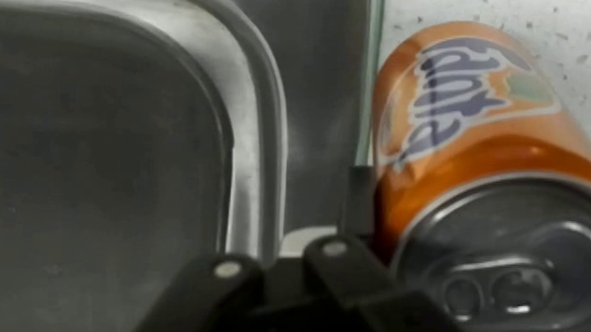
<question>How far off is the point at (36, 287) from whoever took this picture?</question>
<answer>43.1 centimetres</answer>
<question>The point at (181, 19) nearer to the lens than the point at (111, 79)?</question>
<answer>Yep</answer>
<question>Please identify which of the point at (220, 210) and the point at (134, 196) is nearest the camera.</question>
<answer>The point at (220, 210)</answer>
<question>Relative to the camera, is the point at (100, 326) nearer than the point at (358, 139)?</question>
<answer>Nope</answer>
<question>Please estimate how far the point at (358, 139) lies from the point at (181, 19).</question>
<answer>7.6 centimetres</answer>
